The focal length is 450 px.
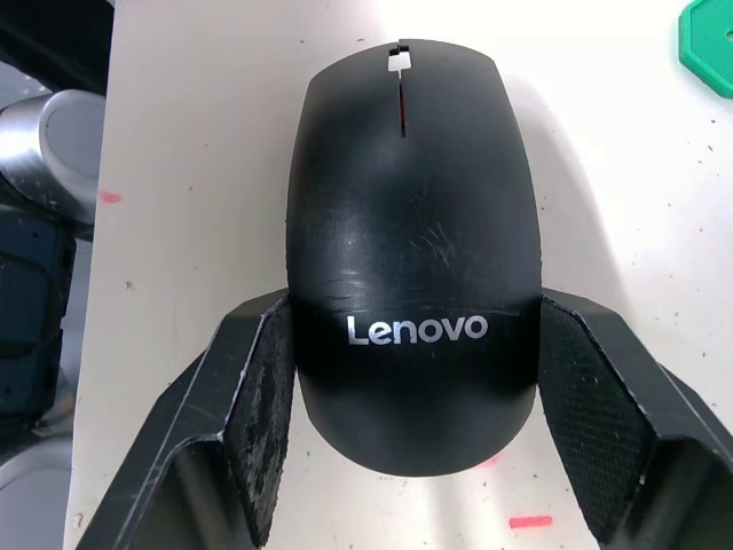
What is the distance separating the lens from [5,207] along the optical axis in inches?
11.19

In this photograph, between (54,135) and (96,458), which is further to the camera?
(54,135)

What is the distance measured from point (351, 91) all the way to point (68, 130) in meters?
0.304

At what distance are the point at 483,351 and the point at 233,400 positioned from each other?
0.150 ft

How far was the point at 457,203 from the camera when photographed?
0.282 feet

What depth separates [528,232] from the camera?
0.091 m

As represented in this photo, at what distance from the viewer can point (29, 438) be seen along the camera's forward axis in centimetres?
27.6

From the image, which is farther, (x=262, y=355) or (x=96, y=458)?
(x=96, y=458)

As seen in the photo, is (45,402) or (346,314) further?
(45,402)

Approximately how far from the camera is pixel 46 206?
1.005ft

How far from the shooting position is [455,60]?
10.2cm

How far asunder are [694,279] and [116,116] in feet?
0.678

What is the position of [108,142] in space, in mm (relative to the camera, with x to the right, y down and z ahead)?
(-98, -48, 167)

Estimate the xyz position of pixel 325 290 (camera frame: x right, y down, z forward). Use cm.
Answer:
(-0.8, 0.4, 8.7)

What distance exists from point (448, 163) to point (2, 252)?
0.301 m

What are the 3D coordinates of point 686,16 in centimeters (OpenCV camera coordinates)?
(10.6, -8.5, 14.7)

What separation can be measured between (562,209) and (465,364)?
0.083m

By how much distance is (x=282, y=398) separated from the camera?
0.082 m

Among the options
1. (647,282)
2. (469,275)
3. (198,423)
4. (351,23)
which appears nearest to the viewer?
(198,423)

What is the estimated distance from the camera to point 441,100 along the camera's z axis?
0.094 metres

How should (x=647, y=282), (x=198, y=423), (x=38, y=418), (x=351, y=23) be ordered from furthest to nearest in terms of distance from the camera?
1. (x=38, y=418)
2. (x=351, y=23)
3. (x=647, y=282)
4. (x=198, y=423)

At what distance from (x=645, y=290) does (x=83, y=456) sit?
0.180 m

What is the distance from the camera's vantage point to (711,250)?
13.4 cm
